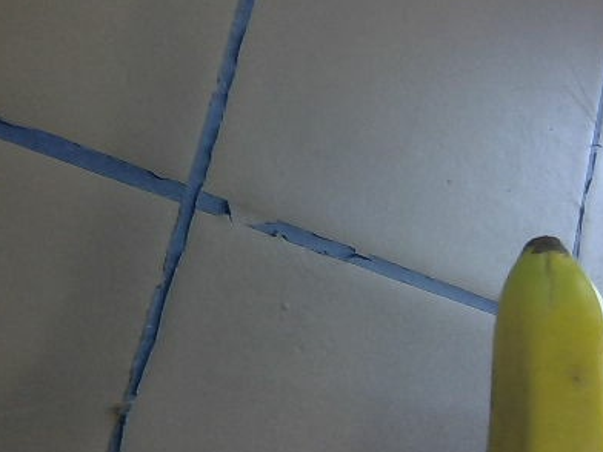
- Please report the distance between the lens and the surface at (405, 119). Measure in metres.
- About 0.476 m
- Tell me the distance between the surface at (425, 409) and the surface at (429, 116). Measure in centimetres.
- About 20.4 cm
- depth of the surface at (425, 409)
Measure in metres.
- About 0.500 m
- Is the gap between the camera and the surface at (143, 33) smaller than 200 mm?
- No
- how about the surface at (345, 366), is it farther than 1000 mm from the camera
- No
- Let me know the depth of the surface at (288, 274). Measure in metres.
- About 0.415 m
